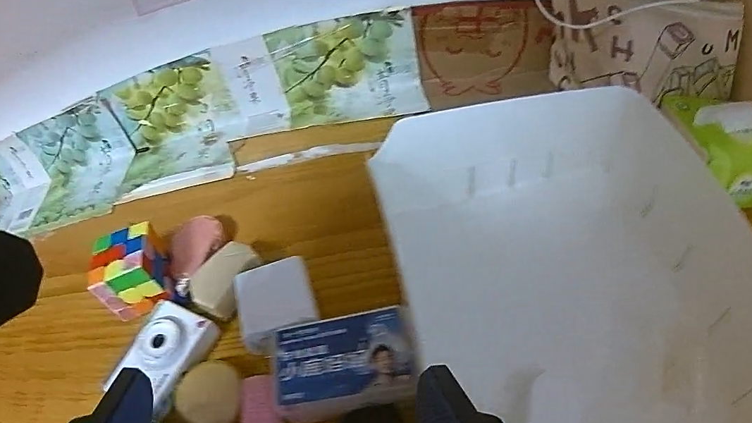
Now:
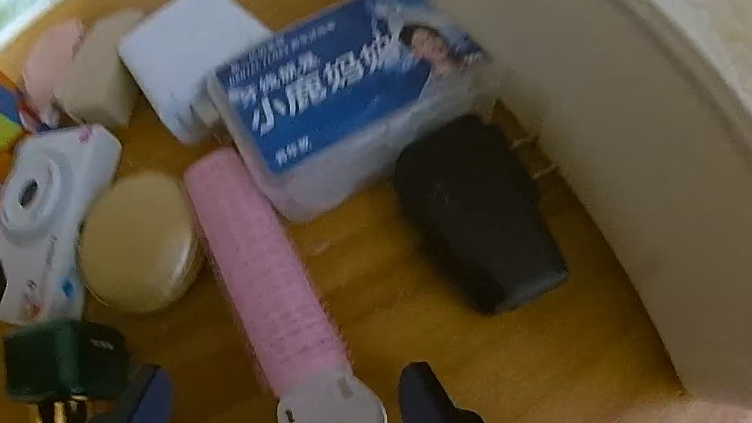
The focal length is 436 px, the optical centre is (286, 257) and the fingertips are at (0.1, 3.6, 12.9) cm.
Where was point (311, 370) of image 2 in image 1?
out of view
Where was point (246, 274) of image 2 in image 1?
out of view
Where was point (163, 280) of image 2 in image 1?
out of view
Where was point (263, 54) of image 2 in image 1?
[304, 333]
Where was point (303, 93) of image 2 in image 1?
[311, 368]
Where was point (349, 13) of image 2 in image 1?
[356, 324]
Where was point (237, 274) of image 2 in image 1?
out of view
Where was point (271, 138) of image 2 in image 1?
[287, 385]
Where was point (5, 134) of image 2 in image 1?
[152, 291]
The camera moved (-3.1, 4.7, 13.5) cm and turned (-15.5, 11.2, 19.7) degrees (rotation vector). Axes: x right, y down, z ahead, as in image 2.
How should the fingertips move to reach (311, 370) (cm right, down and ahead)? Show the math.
Match in image 1: out of view, so can't triangulate
Estimated depth ≈ 11.0 cm
Right of the camera = (x - centre x) · depth / focal length = (311 - 286) · 11.0 / 436 = 0.6 cm
Down from the camera = (y - centre y) · depth / focal length = (370 - 257) · 11.0 / 436 = 2.9 cm
Offset = (right, down, depth) - fingertips = (0.6, 2.9, 11.0) - (0.1, 3.6, 12.9) = (0.5, -0.7, -1.9) cm
Is that point where the fingertips would close? maybe
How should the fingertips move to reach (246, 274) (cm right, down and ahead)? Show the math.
Match in image 1: out of view, so can't triangulate
Estimated depth ≈ 12.4 cm
Right of the camera = (x - centre x) · depth / focal length = (246 - 286) · 12.4 / 436 = -1.1 cm
Down from the camera = (y - centre y) · depth / focal length = (274 - 257) · 12.4 / 436 = 0.5 cm
Offset = (right, down, depth) - fingertips = (-1.1, 0.5, 12.4) - (0.1, 3.6, 12.9) = (-1.2, -3.1, -0.5) cm
Is that point where the fingertips would close? no
